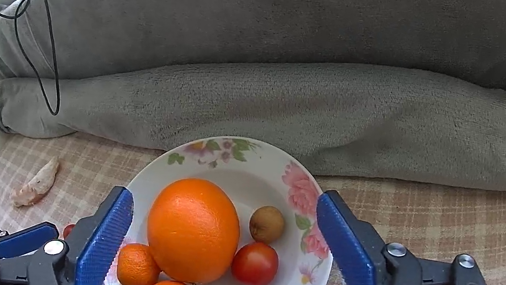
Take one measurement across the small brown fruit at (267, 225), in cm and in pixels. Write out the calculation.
Actual size ~ 2.6 cm
Edges: (248, 225), (285, 225)
Size in pixels = 285 - 248 = 37 px
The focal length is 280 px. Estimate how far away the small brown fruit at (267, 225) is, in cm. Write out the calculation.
Distance from the camera = focal length * actual size / size in pixels = 280 * 2.6 / 37 = 19.7 cm
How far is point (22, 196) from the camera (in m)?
0.291
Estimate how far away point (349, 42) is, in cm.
17.8
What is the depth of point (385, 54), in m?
0.173
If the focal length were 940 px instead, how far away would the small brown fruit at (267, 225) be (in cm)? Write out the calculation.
Distance from the camera = focal length * actual size / size in pixels = 940 * 2.6 / 37 = 66.1 cm
